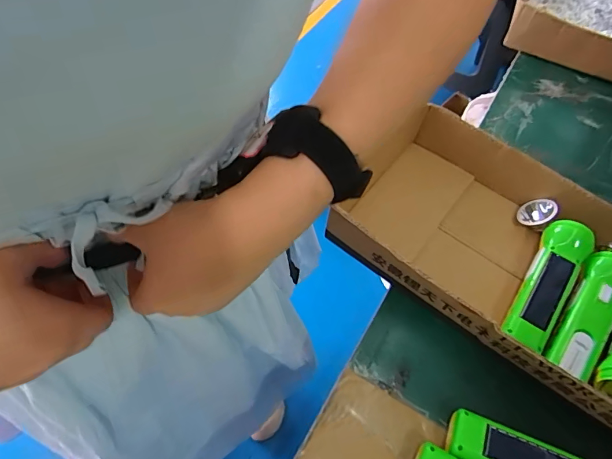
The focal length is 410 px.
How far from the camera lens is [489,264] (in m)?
0.488

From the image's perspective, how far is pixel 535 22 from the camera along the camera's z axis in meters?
0.684

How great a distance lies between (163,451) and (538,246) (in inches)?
21.27

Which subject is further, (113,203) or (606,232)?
(606,232)

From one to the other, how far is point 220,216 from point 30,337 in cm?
11.8

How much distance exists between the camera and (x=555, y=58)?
2.215ft

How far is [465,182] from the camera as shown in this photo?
21.70 inches

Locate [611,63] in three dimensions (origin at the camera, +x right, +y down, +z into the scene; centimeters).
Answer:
(47.6, -25.7, 64.2)

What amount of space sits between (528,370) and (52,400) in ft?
1.412

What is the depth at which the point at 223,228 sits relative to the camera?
0.736ft

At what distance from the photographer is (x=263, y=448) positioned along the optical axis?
975mm

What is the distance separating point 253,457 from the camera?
967 mm

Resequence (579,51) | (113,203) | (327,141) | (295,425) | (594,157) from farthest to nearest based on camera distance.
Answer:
(295,425) > (579,51) > (594,157) > (327,141) > (113,203)

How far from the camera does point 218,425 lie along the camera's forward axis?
1.950 feet

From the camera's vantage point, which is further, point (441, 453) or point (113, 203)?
point (441, 453)

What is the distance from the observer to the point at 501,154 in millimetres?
518

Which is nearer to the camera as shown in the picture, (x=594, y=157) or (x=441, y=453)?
(x=441, y=453)

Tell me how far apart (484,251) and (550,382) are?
156 mm

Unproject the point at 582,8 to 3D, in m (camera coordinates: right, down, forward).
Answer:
(0.491, -0.390, 0.732)

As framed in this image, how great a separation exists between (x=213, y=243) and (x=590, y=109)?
674mm

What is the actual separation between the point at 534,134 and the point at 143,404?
630 millimetres

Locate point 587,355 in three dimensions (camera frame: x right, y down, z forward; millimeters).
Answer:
(280, 125, 409)

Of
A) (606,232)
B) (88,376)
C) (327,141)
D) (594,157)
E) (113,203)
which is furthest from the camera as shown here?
(594,157)
